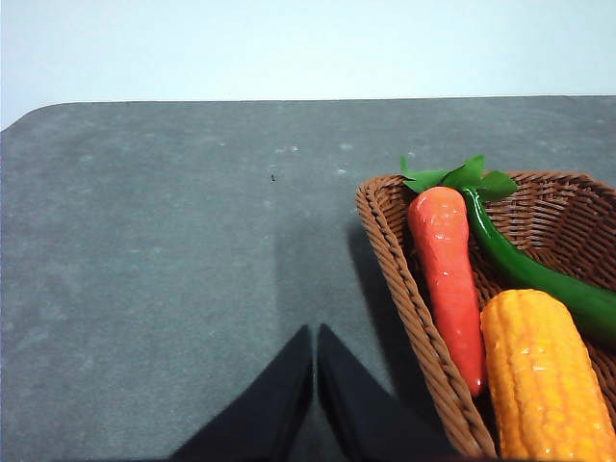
Please report how much more distance separates the camera from the spot at column 99, row 166 than from the spot at column 340, row 275.
15.3 cm

